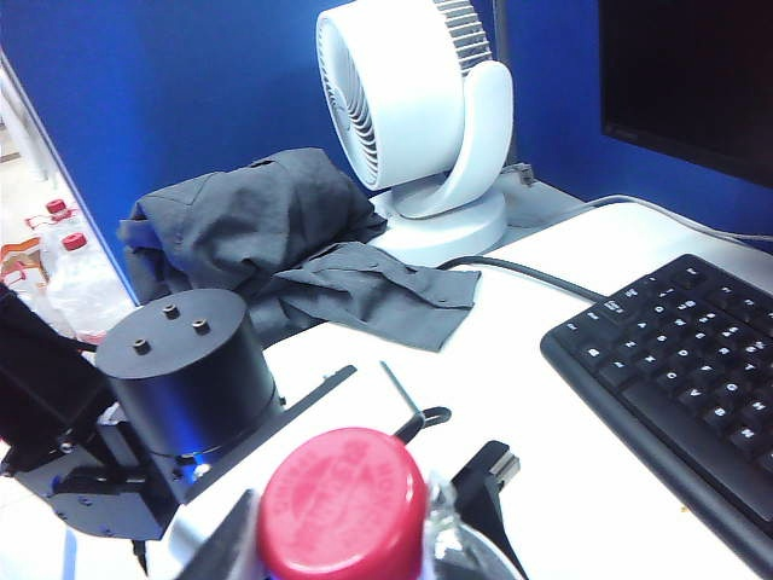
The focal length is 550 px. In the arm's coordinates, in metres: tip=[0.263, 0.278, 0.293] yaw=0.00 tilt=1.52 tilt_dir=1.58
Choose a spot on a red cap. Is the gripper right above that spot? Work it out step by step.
Red cap: pixel (344, 508)
Going straight down, the gripper lands at: (342, 501)
Gap right in the picture: about 0.002 m
Gap up in the picture: about -0.004 m
Picture right, in the arm's axes = (cos(yaw), sin(yaw)) = (cos(0.00), sin(0.00)) = (1.000, 0.000)
Picture up, in the arm's axes = (-sin(yaw), cos(yaw)) = (0.000, 1.000)
Move = gap right * picture right + gap up * picture up = 0.002 * (1.000, 0.000) + (-0.004) * (0.000, 1.000) = (0.002, -0.004) m
New position = tip + move = (0.263, 0.278) + (0.002, -0.004) = (0.265, 0.274) m
Distance to move = sqrt(0.002^2 + (-0.004)^2) = 0.004 m
Lined up (within 0.02 m)? 0.004 < 0.02, so yes
